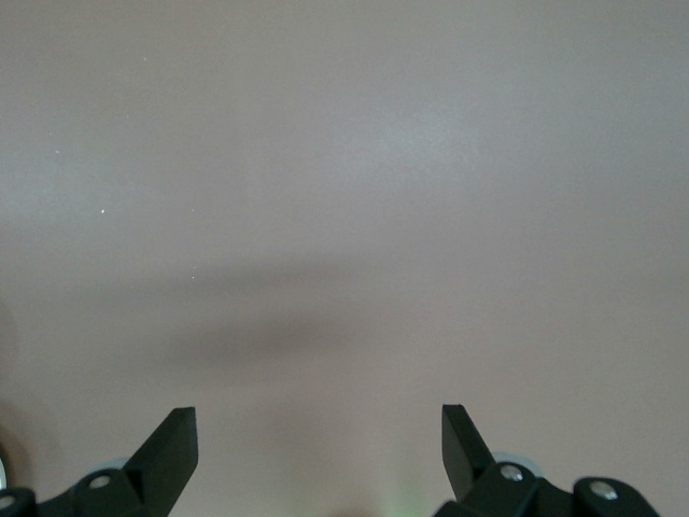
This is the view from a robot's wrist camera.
Is the spot at pixel column 85, row 441 or is the spot at pixel column 618, row 495 the farther one from the camera? The spot at pixel column 85, row 441
Is the spot at pixel column 51, row 395 or is the spot at pixel column 600, row 50 the farther one from the camera? The spot at pixel column 51, row 395
Tell me the distance between the camera and the spot at pixel column 595, row 339. [millimeters] Roughly 622 millimeters
depth of the spot at pixel column 294, row 282
[millimeters] Roughly 615 millimeters
